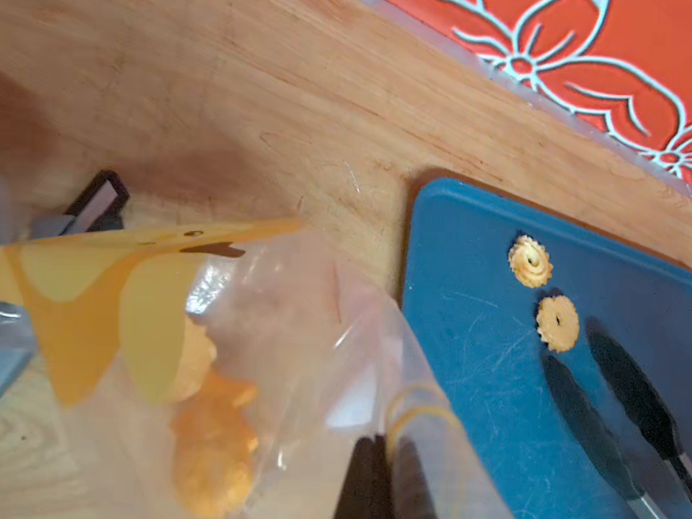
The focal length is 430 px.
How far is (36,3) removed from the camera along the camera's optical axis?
0.255 metres

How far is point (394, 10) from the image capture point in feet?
1.217

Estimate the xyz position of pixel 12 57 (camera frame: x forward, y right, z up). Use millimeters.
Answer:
(246, -179, 104)

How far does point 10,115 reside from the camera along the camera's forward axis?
240 mm

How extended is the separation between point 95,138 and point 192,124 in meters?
0.052

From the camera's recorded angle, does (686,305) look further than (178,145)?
Yes

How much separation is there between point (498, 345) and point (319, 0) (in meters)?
0.284

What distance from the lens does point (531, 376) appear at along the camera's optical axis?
0.323 meters

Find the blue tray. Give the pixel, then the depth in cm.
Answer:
(519,434), 30.7 cm

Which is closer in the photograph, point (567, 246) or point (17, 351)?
point (17, 351)

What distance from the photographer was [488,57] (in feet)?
1.329

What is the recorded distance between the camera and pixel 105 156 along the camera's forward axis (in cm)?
25.2

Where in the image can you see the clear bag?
(299,323)

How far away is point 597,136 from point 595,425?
28.6 cm

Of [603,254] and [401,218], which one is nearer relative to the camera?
[401,218]

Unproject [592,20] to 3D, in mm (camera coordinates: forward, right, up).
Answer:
(345, 218, 197)

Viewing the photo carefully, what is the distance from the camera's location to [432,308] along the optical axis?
0.998ft

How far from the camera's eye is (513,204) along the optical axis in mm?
343

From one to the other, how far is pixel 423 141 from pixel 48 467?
287mm
